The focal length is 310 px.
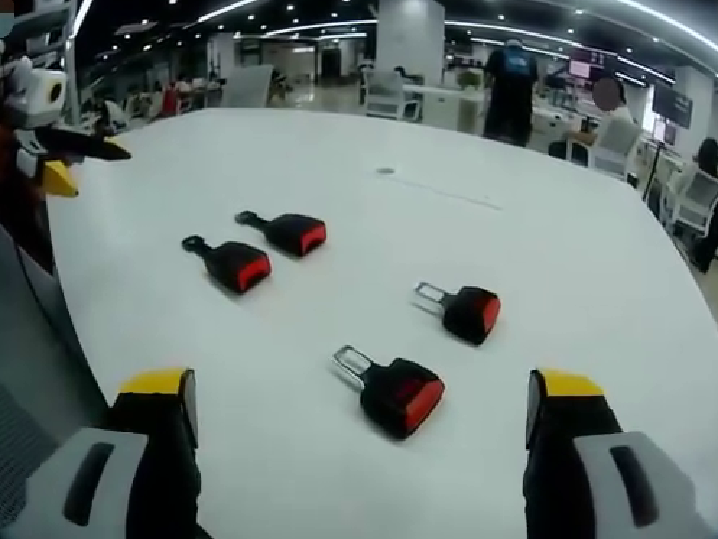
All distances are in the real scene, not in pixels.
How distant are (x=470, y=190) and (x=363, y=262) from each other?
13.97 inches

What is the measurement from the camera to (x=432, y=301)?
324mm

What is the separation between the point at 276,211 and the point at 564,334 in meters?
0.449

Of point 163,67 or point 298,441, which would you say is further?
point 163,67

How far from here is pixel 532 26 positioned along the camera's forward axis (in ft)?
11.562

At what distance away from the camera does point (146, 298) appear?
29.8 cm

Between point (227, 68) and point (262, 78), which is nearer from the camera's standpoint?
point (262, 78)

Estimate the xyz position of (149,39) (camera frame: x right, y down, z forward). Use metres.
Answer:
(-4.004, -4.263, 3.472)

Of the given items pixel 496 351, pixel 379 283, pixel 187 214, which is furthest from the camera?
pixel 187 214

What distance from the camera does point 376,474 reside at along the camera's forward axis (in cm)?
17.9

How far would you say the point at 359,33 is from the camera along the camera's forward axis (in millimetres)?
4504

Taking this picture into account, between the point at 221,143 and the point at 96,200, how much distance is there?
1.483ft

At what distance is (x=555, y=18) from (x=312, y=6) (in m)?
4.609

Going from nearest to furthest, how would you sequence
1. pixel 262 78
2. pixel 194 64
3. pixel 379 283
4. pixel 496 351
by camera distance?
pixel 496 351
pixel 379 283
pixel 262 78
pixel 194 64

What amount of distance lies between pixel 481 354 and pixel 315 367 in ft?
0.507

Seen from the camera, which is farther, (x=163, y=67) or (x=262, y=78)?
(x=163, y=67)

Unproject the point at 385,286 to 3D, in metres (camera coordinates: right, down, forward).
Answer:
(0.030, 0.020, 0.345)

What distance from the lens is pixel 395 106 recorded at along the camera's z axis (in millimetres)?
2526

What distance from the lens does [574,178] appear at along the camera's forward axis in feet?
2.578

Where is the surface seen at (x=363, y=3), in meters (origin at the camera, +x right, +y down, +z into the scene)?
(0.129, -4.941, 4.090)

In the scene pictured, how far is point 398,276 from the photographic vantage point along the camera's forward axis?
36.1cm

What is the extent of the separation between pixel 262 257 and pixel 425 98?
114.43 inches

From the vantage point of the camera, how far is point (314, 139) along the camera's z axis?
0.870m
